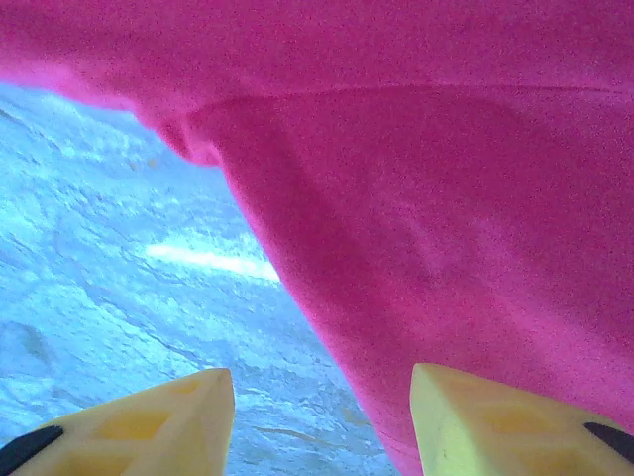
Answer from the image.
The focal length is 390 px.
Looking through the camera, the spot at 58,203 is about 0.15 m away.
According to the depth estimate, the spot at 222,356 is 0.16 m from the camera.
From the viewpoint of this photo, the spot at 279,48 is 0.11 m away.
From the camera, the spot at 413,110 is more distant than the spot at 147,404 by 0.04 m.
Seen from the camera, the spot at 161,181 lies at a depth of 0.14 m.
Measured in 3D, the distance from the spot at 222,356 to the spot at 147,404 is 0.09 m.
